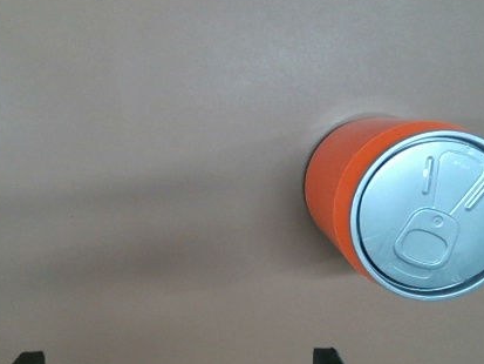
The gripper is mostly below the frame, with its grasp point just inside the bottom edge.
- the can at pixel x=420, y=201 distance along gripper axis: 267mm
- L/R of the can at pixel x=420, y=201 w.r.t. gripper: right
